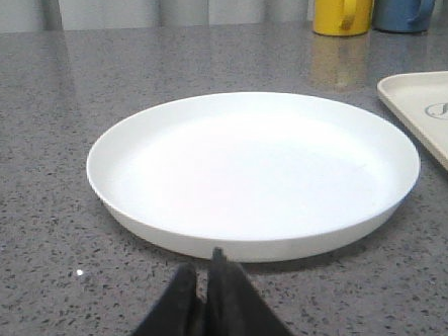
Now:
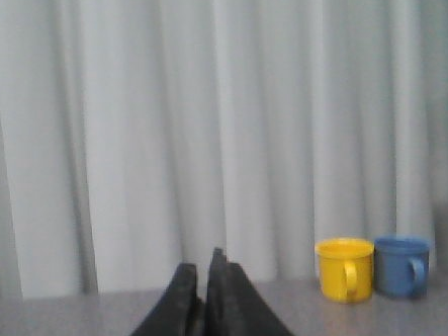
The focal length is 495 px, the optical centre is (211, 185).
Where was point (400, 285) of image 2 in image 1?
[403, 15]
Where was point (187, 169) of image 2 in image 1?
out of view
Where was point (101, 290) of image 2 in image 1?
[66, 28]
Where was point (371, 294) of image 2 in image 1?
[368, 27]
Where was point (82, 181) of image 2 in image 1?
out of view
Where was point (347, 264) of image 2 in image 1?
out of view
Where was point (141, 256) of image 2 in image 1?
out of view
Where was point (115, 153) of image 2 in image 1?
out of view
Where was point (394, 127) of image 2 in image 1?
out of view
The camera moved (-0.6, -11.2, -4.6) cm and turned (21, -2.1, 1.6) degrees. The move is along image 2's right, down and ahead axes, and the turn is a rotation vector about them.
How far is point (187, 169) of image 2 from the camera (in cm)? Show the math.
Same point in image 1: out of view, so can't triangulate
Depth ≈ 75.4 cm
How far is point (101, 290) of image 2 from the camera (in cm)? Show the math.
Same point in image 1: (66, 28)
Lens distortion: small
With the camera's turn undone = (66, 28) rotated by (-21, 2.1, -1.6) degrees = (90, 219)
Disparity in y = 219 - 290 = -71 px
Pixels from centre = 219 - 185 = 34 px
Depth = (focal length · move down - pixels from centre · move ahead) / disparity = (495 · (-11.2) - 34 · (-4.6)) / (-71) = (-5544 - (-156.4)) / (-71) = -5387.6 / (-71) = 75.9 cm
